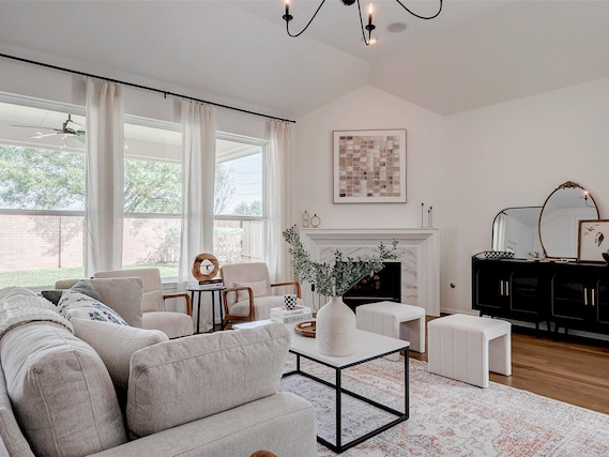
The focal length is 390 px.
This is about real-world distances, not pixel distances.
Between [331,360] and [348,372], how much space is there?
3.66ft

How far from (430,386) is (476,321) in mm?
650

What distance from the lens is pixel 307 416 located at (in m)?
1.32

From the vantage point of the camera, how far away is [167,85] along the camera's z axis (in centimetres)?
453

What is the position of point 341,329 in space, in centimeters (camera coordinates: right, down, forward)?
(22, 59, 231)

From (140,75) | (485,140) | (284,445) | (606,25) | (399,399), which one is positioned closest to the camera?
(284,445)

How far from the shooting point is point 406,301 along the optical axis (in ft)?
17.8

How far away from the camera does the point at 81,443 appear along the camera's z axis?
0.97 metres

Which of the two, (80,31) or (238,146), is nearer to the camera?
(80,31)

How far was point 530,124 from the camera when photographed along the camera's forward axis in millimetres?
4675

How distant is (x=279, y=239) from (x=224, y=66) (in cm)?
232

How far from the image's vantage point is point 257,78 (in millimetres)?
4886

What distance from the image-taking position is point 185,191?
4667 mm

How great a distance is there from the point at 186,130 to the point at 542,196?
4256 mm

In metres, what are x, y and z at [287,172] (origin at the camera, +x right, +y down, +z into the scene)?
(-0.24, -0.80, 5.67)

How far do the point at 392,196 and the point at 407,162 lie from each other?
53 cm

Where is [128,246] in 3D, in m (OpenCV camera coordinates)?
(-1.94, 0.20, 4.41)

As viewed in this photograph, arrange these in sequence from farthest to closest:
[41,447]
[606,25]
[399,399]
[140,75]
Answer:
[140,75] → [606,25] → [399,399] → [41,447]

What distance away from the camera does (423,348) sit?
378 centimetres

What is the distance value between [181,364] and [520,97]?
5.08m

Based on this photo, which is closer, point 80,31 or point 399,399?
point 399,399

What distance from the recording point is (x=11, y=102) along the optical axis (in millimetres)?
3682

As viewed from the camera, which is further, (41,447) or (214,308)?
(214,308)
